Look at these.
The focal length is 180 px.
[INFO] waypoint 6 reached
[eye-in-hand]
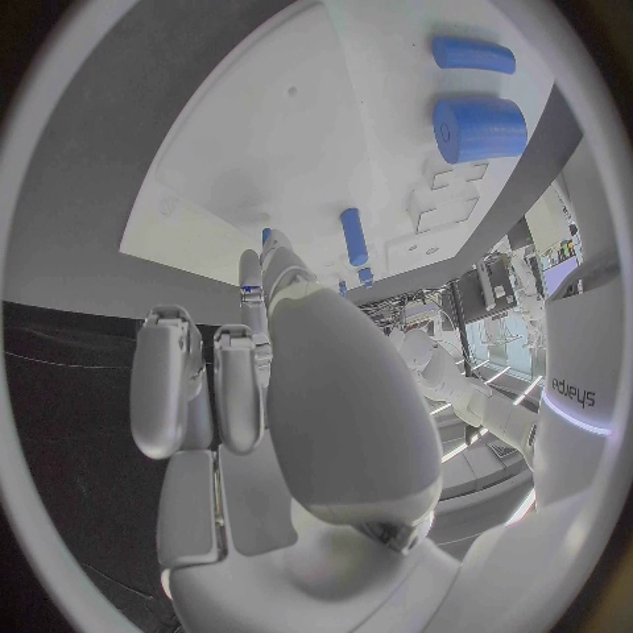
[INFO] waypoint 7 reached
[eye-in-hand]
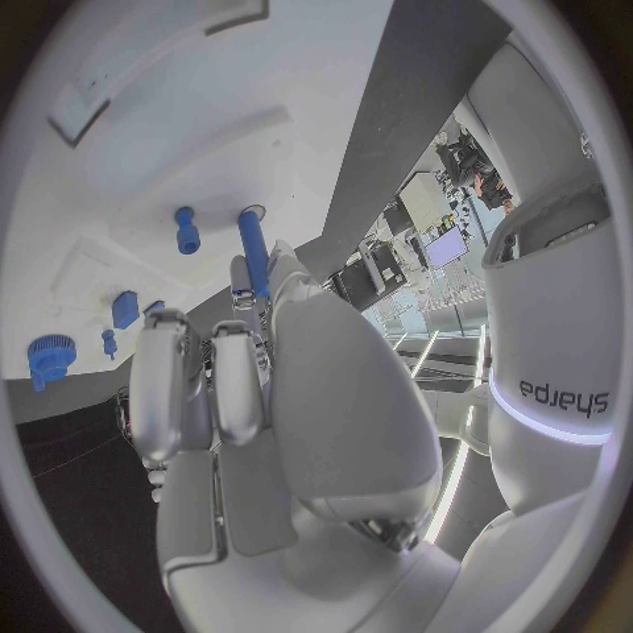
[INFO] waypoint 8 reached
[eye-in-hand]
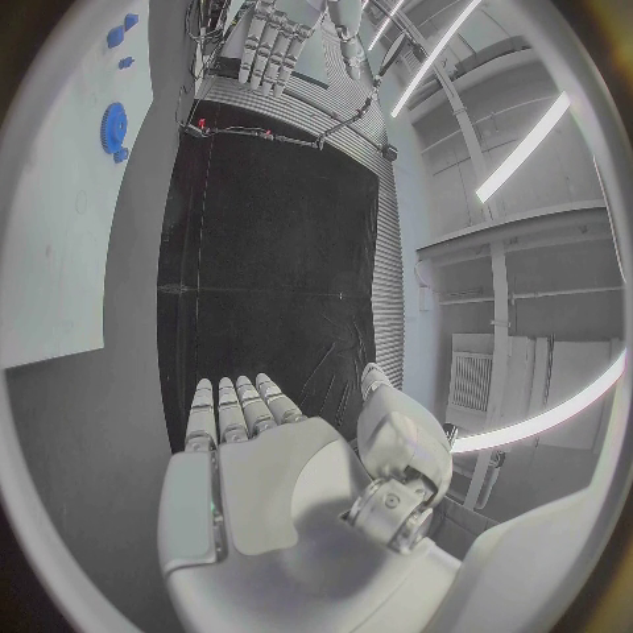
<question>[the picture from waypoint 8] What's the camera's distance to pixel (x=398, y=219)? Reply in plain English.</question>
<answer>1.397 meters from the camera.</answer>
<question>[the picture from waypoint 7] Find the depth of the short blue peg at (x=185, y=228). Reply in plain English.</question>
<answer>About 0.081 meters from the camera.</answer>
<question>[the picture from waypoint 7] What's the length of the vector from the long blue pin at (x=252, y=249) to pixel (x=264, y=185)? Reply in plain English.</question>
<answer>~0.038 meters</answer>
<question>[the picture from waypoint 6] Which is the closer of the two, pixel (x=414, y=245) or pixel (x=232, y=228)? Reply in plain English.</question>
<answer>Pixel (x=232, y=228), it seems.</answer>
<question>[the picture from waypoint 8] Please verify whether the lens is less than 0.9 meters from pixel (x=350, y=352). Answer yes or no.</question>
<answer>no</answer>
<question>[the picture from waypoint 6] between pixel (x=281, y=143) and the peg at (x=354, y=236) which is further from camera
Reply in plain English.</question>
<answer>Probably the peg at (x=354, y=236).</answer>
